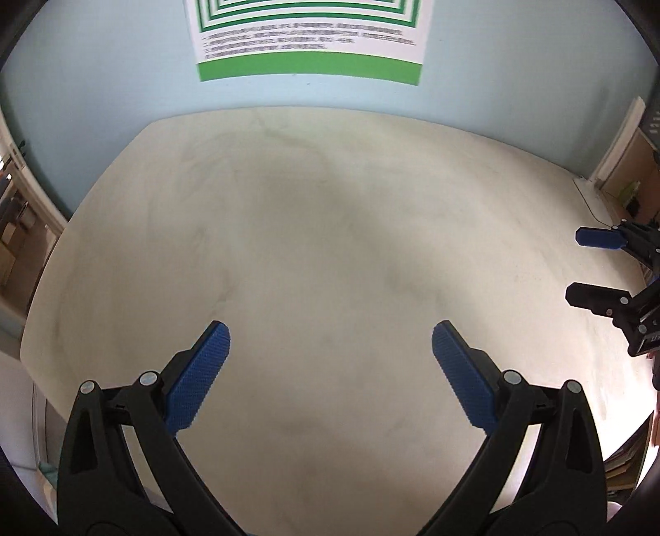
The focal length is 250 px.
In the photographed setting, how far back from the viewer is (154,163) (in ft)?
1.22

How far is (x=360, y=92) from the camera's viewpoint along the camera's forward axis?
434 mm

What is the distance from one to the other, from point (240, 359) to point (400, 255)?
0.652ft

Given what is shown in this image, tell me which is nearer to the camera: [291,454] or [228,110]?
[291,454]

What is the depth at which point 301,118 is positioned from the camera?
43.2 centimetres

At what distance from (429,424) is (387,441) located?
41 mm

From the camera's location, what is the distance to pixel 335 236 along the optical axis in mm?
288

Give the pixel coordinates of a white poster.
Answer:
[307, 37]

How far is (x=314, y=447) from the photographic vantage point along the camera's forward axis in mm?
173

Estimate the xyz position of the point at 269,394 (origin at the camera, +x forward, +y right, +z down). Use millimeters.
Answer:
(198, -54, 120)

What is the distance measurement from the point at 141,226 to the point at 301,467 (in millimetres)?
365

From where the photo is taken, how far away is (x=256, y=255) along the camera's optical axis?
10.72 inches

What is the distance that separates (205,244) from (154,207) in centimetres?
13.8

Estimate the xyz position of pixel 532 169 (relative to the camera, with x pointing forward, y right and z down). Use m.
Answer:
(0.395, 0.438, -0.196)

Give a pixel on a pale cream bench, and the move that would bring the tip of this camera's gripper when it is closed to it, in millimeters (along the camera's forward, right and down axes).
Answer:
(330,230), offset (161, -1, -68)

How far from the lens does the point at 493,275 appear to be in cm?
26.3

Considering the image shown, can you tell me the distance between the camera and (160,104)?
1.520 ft

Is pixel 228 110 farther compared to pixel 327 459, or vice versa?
pixel 228 110
